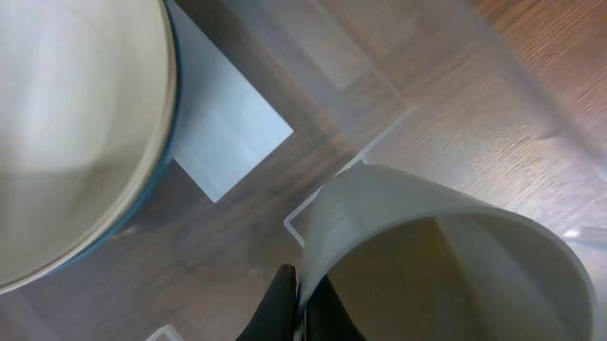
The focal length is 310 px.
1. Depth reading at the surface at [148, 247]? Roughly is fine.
about 204 mm
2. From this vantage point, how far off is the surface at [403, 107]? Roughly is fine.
about 216 mm
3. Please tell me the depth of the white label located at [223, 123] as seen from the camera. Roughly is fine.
about 206 mm
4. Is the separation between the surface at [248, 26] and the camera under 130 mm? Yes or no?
no
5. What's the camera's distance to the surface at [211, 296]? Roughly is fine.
about 205 mm
